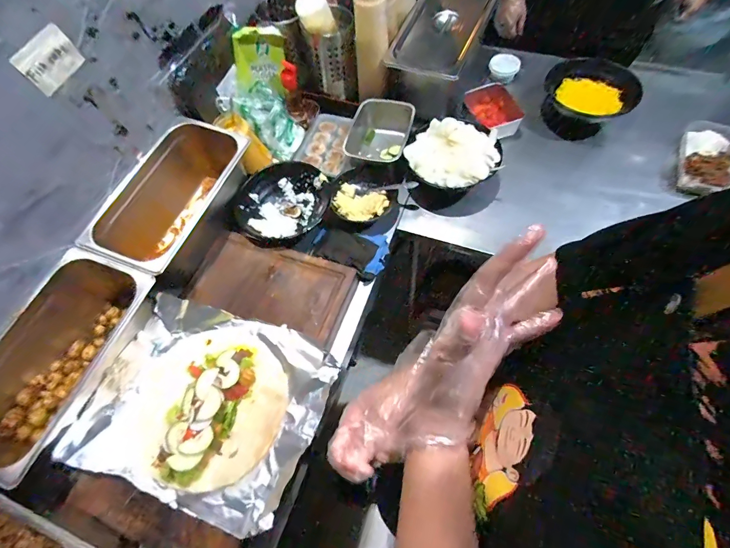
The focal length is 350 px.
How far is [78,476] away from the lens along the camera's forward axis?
518 mm

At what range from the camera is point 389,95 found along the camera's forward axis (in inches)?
32.08

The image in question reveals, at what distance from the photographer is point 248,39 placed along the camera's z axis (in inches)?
29.43

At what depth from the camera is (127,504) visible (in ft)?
1.708

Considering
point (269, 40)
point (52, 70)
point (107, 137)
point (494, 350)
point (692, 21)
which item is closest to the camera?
point (494, 350)

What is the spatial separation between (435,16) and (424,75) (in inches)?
6.87

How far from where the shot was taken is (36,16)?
0.483 m

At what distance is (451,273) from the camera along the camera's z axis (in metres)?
0.718

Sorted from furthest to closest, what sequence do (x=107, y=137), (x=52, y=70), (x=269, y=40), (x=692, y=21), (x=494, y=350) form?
1. (x=692, y=21)
2. (x=269, y=40)
3. (x=107, y=137)
4. (x=52, y=70)
5. (x=494, y=350)

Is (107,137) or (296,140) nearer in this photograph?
(107,137)

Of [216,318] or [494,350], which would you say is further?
[216,318]

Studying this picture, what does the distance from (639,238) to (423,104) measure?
62.3 cm

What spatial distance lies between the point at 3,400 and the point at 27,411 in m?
0.036

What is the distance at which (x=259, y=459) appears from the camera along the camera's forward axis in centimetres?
53.0

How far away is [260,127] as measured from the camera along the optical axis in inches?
31.06

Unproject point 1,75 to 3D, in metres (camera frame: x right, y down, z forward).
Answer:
(-0.484, -0.265, 0.476)

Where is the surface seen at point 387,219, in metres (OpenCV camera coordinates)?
(0.047, -0.113, 0.733)

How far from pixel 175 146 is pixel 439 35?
0.649m

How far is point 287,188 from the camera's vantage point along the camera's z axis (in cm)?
77.5

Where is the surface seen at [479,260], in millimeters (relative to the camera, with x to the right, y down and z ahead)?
(233, -28, 708)

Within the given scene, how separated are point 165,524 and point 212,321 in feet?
1.011

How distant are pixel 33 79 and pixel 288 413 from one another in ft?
1.963

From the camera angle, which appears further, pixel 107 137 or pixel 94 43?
pixel 107 137
